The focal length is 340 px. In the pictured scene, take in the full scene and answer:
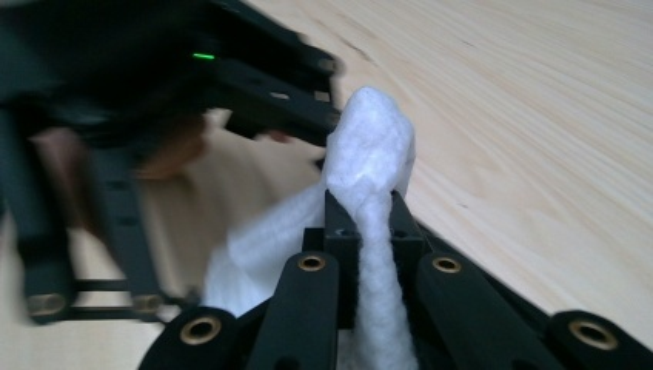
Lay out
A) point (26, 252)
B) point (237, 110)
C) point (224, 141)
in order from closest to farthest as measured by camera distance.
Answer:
point (26, 252)
point (237, 110)
point (224, 141)

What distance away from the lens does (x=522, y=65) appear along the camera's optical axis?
0.25 meters

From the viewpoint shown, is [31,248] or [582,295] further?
[582,295]

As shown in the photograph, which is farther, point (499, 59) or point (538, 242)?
point (499, 59)

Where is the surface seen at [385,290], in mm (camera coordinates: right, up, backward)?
(13, -22, -70)

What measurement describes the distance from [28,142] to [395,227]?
0.314ft

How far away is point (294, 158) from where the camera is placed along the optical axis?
20.5 centimetres

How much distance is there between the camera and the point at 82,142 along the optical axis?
9.3 cm

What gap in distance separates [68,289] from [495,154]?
0.20 meters

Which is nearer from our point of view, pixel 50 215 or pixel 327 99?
pixel 50 215

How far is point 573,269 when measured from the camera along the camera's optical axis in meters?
0.15

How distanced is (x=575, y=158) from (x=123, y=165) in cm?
22.2

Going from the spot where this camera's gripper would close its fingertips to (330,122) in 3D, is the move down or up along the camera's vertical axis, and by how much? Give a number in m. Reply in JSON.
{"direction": "up", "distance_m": 0.030}

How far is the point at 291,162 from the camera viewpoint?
0.20 meters

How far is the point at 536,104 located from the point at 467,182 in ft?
0.29

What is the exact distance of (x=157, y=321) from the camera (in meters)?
0.09

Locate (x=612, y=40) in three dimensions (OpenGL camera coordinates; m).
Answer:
(0.226, 0.114, -0.264)

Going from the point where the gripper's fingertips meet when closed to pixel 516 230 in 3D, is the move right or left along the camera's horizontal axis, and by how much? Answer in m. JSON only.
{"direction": "right", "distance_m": 0.085}

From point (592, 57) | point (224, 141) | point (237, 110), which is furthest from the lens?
point (592, 57)

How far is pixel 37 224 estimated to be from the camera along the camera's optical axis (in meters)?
0.08

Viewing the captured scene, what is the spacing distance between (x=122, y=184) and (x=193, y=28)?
54 millimetres

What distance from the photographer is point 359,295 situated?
0.240 feet

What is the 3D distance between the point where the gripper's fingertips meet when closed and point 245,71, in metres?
0.06

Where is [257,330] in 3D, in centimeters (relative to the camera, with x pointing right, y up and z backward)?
(-1.3, -2.7, -6.3)

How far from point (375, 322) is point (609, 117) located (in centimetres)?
23.0

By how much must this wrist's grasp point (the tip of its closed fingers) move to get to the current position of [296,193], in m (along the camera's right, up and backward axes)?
(-0.025, 0.002, -0.075)

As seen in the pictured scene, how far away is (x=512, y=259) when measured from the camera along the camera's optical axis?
154 mm
